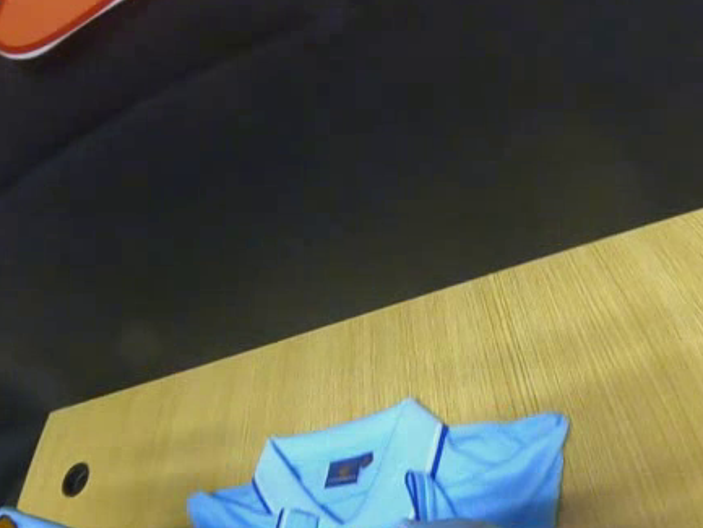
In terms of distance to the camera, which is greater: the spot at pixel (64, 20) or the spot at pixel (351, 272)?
The spot at pixel (351, 272)
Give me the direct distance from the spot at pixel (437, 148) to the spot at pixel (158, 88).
19.3 centimeters
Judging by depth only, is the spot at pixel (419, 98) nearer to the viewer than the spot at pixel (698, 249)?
Yep
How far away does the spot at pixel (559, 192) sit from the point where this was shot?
39.4 centimeters
